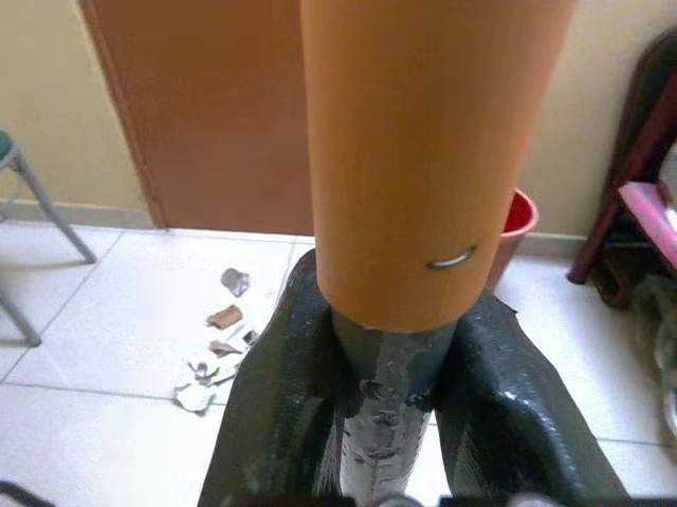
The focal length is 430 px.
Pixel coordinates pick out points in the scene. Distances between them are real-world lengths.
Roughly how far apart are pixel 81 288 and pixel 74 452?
0.478m

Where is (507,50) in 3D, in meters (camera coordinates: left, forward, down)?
(-0.018, 0.047, -0.022)

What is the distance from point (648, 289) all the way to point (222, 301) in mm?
1058

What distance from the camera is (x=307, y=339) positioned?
6.5cm

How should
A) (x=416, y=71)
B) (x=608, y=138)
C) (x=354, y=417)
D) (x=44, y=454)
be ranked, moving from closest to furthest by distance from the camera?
1. (x=416, y=71)
2. (x=354, y=417)
3. (x=44, y=454)
4. (x=608, y=138)

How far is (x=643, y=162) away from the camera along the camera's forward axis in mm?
960

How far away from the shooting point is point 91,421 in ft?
2.908

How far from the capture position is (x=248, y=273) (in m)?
1.222

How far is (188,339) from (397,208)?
1080 millimetres

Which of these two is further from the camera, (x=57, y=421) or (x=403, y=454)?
(x=57, y=421)

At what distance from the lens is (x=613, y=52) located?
937 millimetres

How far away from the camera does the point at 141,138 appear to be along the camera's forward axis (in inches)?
46.72

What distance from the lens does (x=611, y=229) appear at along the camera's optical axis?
1.109 meters

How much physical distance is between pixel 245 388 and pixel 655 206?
1.087 meters

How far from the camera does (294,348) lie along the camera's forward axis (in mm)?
63

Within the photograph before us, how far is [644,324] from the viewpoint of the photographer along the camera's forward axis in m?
1.019

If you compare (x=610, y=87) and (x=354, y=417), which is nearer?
(x=354, y=417)

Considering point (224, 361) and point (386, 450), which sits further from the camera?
point (224, 361)

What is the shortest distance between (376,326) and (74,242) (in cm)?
136.9

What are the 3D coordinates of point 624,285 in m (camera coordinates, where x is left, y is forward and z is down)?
(-0.709, 1.080, 0.084)

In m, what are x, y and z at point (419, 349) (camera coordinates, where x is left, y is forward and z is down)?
(-0.011, 0.064, 0.014)

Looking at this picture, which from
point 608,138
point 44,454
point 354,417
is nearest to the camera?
point 354,417

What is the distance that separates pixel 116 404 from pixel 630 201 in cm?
121.0
